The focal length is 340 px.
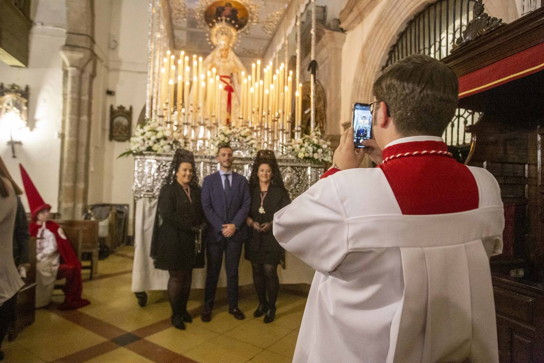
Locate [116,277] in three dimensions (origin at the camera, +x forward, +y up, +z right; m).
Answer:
(5.45, -1.55, -2.50)

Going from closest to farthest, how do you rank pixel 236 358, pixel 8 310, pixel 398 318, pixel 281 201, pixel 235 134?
pixel 398 318 → pixel 8 310 → pixel 236 358 → pixel 281 201 → pixel 235 134

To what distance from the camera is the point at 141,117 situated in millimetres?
9125

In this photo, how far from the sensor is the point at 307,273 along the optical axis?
4633 mm

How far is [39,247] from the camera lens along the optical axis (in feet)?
13.6

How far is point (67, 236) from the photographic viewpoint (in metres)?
4.75

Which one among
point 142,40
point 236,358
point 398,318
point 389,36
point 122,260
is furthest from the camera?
point 142,40

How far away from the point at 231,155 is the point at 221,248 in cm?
105

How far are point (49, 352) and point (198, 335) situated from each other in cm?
125

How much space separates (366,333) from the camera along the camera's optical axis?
3.19ft

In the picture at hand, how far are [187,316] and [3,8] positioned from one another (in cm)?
679

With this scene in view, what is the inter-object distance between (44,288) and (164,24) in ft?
19.2

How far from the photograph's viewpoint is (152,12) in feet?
17.1

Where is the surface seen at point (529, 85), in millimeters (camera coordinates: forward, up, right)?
(2283, 648, 1728)

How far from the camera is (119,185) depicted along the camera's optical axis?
8.99m

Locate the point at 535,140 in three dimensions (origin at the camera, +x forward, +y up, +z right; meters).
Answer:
(2.64, 0.32, 2.05)

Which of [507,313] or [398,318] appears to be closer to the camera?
[398,318]

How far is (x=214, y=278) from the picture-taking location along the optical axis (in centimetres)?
371

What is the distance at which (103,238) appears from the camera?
7.05m

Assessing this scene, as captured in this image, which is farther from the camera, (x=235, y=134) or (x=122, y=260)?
(x=122, y=260)

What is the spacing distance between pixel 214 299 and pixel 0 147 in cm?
618

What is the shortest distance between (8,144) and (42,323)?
212 inches

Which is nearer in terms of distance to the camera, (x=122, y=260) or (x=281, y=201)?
(x=281, y=201)
